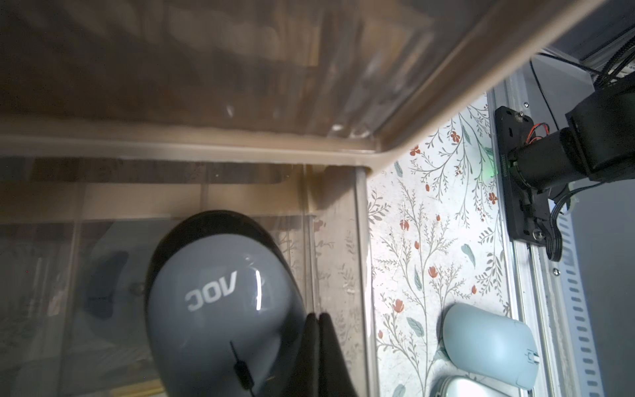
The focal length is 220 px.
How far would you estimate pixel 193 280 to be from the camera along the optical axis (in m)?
0.080

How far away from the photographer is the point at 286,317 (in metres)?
0.087

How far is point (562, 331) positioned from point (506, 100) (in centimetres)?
32.4

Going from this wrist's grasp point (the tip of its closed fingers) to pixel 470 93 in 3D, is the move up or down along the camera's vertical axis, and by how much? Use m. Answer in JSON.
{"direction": "up", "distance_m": 0.078}

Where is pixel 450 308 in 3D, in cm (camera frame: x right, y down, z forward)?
(14.7, 11.3, 24.5)

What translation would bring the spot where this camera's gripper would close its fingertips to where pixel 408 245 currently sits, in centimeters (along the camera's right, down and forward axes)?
(10.2, -0.1, 15.6)

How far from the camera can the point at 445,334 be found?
229 mm

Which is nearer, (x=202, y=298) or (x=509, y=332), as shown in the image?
(x=202, y=298)

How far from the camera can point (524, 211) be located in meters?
0.301

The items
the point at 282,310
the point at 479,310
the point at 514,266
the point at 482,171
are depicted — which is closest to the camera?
the point at 282,310

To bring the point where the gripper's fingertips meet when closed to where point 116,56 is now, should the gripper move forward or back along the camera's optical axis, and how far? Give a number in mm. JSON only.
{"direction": "back", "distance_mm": 45}

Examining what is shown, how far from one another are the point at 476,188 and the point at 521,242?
0.292ft

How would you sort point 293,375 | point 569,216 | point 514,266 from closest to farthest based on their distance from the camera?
point 293,375 → point 514,266 → point 569,216

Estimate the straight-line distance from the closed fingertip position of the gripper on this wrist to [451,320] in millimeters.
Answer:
206

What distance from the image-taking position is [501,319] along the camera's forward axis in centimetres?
22.9

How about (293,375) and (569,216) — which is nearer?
(293,375)

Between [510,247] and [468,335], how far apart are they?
0.474 ft

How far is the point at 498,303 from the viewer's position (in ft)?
0.869

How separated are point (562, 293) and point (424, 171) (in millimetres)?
241

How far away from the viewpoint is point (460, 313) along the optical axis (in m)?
0.232

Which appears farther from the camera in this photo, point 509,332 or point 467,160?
point 467,160

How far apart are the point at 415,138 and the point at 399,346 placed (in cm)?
21.4

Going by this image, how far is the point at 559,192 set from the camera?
303mm

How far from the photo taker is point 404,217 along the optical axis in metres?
0.259

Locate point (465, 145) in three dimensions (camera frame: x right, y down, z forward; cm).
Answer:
(21.2, -7.0, 31.8)

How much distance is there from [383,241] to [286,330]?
179 mm

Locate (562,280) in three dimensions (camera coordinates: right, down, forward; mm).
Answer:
(333, 104, 302)
